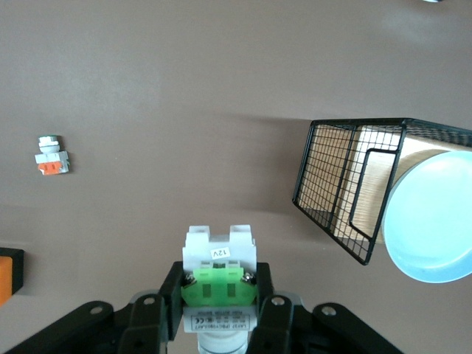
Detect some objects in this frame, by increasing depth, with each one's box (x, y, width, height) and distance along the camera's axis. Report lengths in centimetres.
black wire basket: [293, 118, 179, 147]; 37.7 cm
light blue bowl: [383, 151, 89, 132]; 39.3 cm
white orange connector: [35, 135, 34, 41]; 45.6 cm

